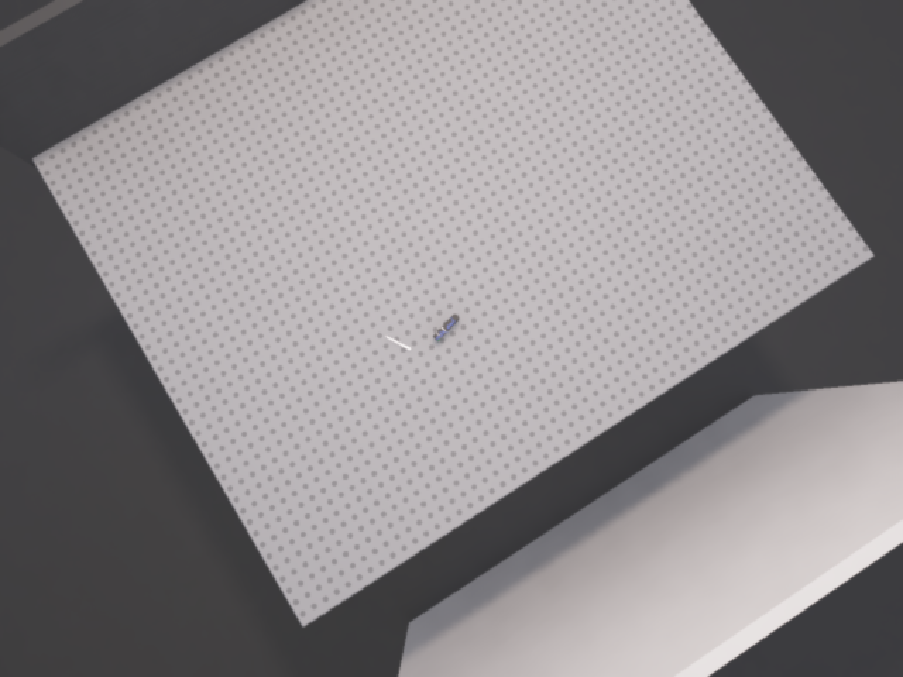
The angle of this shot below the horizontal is 83°.
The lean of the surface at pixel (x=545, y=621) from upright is 0°.
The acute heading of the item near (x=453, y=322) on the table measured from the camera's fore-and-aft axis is 42°.
